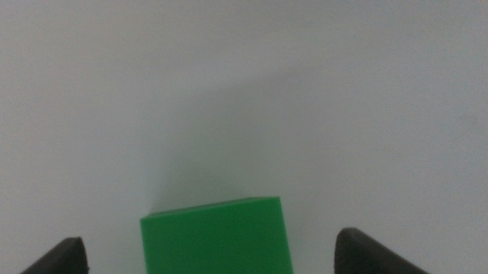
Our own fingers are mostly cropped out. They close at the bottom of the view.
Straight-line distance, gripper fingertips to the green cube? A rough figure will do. About 2 centimetres straight-line.
